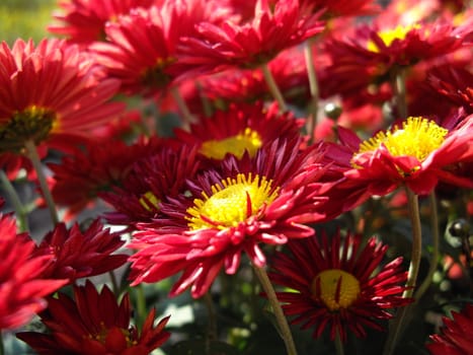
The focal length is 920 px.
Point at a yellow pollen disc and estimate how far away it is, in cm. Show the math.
Location: (231, 202)
Edge pixels: (188, 221), (271, 184)
Size in the image = sqrt((271 - 188)^2 + (221 - 184)^2) = 91 px
Real size ≈ 2.0 cm
Depth = focal length * real size / size in the image = 920 * 2.0 / 91 = 20.2 cm
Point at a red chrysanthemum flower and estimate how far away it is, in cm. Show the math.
Location: (231, 217)
Edge pixels: (132, 276), (318, 164)
Size in the image = sqrt((318 - 132)^2 + (276 - 164)^2) = 217 px
Real size ≈ 4.5 cm
Depth = focal length * real size / size in the image = 920 * 4.5 / 217 = 19.1 cm
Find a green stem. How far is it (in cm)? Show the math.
Location: (435, 247)
Edge pixels: (417, 301), (435, 192)
Size in the image = sqrt((435 - 417)^2 + (301 - 192)^2) = 110 px
Real size ≈ 2.5 cm
Depth = focal length * real size / size in the image = 920 * 2.5 / 110 = 20.9 cm
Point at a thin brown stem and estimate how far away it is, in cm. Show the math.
Location: (42, 179)
Edge pixels: (28, 140), (57, 223)
Size in the image = sqrt((57 - 28)^2 + (223 - 140)^2) = 88 px
Real size ≈ 2.2 cm
Depth = focal length * real size / size in the image = 920 * 2.2 / 88 = 23.0 cm
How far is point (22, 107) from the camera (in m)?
0.23
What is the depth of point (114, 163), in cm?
25.4
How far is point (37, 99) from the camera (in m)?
0.23
